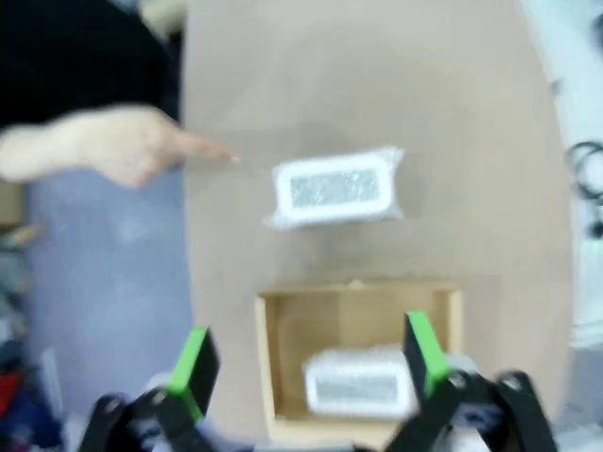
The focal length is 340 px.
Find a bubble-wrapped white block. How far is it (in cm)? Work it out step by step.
Location: (340, 188)
Opposite edges: (276, 193), (393, 182)
Apparent size = sqrt((393 - 276)^2 + (193 - 182)^2) = 118 px
Real size: about 14.6 cm
Depth = focal length * real size / apparent size = 340 * 14.6 / 118 = 42.1 cm
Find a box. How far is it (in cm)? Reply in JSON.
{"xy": [302, 322], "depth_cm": 48.0}
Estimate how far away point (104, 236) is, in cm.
165.3
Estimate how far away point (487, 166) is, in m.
0.429
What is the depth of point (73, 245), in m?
1.709
